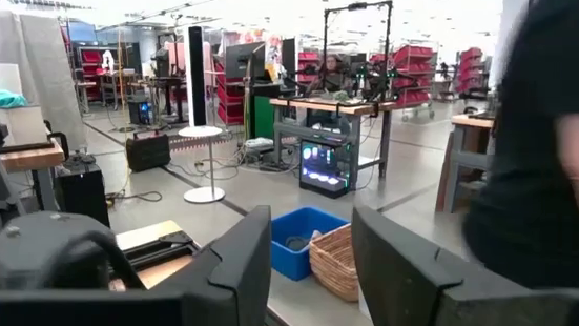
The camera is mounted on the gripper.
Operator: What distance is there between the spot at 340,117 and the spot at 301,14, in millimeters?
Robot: 2644 millimeters
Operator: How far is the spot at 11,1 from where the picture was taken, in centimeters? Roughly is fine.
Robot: 459 centimeters
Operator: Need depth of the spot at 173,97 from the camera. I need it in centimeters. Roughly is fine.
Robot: 544 centimeters
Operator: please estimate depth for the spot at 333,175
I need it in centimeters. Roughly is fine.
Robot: 340 centimeters
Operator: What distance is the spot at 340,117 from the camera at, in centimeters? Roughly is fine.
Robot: 347 centimeters
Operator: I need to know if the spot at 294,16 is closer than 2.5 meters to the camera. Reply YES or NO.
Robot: NO
